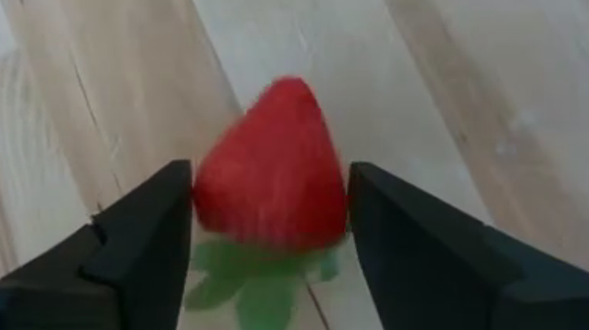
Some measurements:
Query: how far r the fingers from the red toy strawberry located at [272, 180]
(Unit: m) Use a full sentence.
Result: The Euclidean distance from the gripper fingertips to the red toy strawberry located at [272, 180] is 0.007m.
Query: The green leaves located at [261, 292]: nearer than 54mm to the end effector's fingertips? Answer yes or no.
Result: Yes.
